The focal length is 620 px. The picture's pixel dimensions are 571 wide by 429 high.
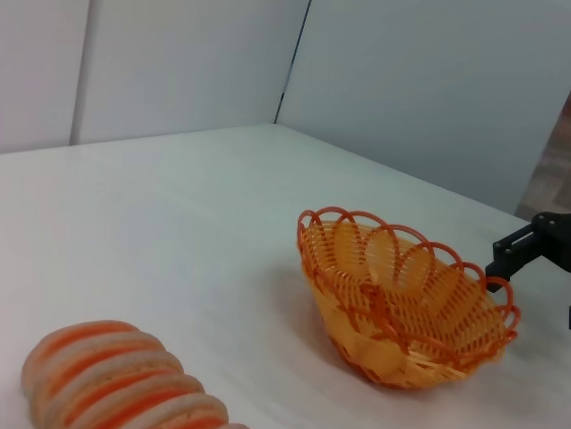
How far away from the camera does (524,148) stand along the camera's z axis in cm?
81.9

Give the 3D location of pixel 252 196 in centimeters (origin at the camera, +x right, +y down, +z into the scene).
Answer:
(-3.1, -1.7, 58.1)

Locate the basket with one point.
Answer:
(407,300)

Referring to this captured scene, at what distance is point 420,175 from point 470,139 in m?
0.083

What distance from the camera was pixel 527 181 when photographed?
0.828m

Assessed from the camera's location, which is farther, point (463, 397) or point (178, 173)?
point (178, 173)

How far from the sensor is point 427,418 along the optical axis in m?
0.327

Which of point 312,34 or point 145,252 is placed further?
point 312,34

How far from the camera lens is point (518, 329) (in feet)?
1.543

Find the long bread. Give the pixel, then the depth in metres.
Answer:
(132, 406), 0.220 metres

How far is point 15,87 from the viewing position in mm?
481

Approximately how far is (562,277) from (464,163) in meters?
0.265

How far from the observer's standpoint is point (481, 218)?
2.439ft

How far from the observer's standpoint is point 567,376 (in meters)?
0.420

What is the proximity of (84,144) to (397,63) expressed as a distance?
1.504ft

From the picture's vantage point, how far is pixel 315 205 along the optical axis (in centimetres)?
60.8

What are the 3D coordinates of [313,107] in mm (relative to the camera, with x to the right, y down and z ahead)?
(41, -157, 908)

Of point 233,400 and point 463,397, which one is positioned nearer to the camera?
point 233,400

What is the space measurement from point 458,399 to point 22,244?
27.3 cm
